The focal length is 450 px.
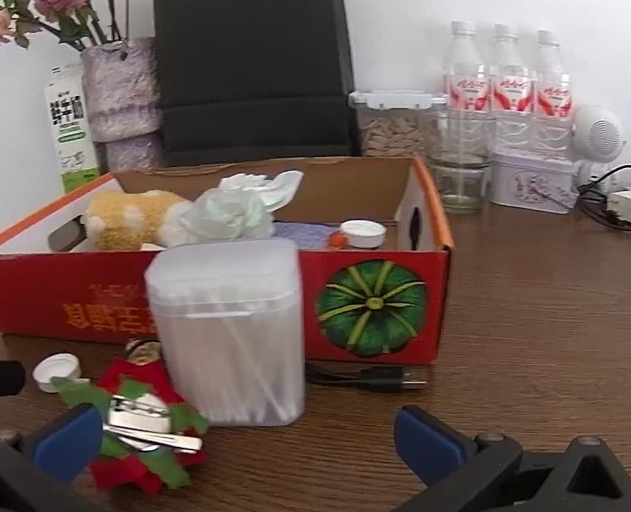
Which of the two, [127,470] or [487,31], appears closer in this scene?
[127,470]

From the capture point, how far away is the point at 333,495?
17.1 cm

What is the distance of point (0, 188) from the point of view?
830 mm

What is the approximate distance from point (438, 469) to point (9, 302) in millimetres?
312

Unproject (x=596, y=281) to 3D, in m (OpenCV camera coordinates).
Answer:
(0.246, 0.015, 0.336)

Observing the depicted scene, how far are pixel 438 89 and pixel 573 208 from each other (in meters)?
0.250

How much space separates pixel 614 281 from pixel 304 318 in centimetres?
29.0

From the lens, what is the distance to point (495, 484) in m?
0.071

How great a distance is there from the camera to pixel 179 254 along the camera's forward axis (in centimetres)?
20.2

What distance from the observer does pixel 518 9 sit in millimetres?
529

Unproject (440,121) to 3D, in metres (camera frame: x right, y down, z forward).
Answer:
(0.153, -0.163, 0.514)

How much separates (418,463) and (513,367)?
162mm

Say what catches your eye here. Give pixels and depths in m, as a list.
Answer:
- red box [112,297]: 0.256 m
- tabletop [551,349]: 0.257 m
- cotton-swab tub [227,330]: 0.183 m
- flower hair clip [143,434]: 0.169 m

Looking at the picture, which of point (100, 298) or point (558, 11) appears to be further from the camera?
point (558, 11)

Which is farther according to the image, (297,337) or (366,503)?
(297,337)

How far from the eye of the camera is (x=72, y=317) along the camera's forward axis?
0.270 m

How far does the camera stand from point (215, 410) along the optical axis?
204mm

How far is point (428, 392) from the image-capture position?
0.230 meters
